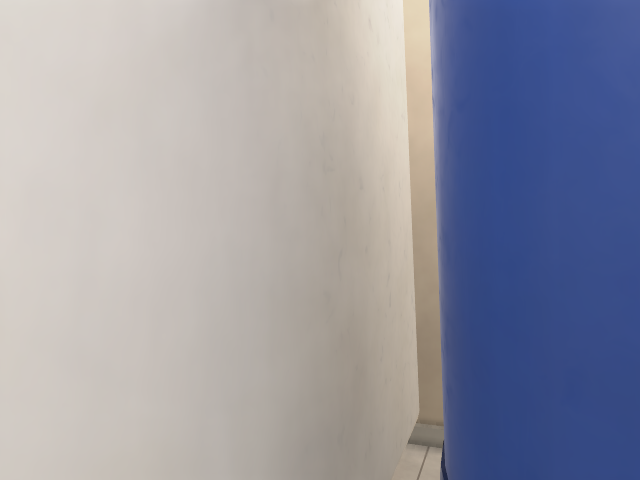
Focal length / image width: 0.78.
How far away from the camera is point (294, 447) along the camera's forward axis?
0.52 meters

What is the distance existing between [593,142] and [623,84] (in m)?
0.03

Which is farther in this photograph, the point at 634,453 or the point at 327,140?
the point at 327,140

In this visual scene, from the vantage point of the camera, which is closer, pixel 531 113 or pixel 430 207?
pixel 531 113

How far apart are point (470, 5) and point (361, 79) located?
0.45 m

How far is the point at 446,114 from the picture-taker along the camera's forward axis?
366 mm

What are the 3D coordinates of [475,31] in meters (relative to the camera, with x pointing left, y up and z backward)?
(-0.097, 0.130, -0.312)

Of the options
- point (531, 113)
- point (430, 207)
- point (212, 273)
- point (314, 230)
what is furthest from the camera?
point (430, 207)

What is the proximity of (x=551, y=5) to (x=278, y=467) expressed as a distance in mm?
442

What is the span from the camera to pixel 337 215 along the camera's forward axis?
65.2 cm

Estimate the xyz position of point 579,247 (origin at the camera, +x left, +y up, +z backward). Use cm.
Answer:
(-13.3, -0.4, -25.8)

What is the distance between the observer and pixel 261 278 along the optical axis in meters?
0.46

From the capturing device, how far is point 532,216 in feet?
0.92

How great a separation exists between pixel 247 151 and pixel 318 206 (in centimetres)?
16.8

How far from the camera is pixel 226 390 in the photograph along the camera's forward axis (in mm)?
405

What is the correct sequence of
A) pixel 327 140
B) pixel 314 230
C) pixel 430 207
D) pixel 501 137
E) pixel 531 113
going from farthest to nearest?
pixel 430 207 > pixel 327 140 > pixel 314 230 > pixel 501 137 > pixel 531 113

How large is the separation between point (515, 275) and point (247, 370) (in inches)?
9.62

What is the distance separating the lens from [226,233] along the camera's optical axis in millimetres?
408

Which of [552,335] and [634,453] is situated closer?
[634,453]

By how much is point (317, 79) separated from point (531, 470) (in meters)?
0.46

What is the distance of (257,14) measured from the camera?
46.1cm

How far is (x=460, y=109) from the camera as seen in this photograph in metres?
0.34

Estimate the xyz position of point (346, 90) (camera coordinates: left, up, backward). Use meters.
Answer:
(-0.037, 0.206, -0.692)
